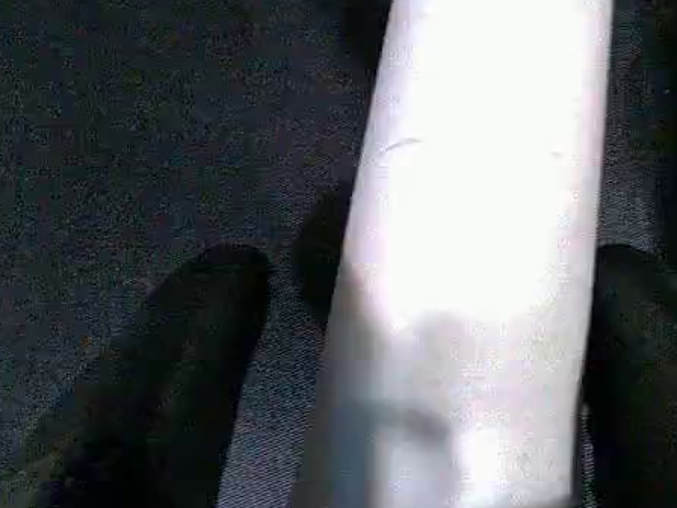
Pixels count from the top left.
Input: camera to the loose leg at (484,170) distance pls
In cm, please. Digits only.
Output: 8.1
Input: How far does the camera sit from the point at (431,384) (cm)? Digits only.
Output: 7.5
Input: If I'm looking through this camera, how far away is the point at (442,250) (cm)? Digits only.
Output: 8.0
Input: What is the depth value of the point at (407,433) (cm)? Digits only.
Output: 7.5
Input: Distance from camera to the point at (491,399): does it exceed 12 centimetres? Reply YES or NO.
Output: NO.
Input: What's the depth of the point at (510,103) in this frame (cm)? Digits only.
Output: 8.3
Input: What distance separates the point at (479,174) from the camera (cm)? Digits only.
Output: 8.1
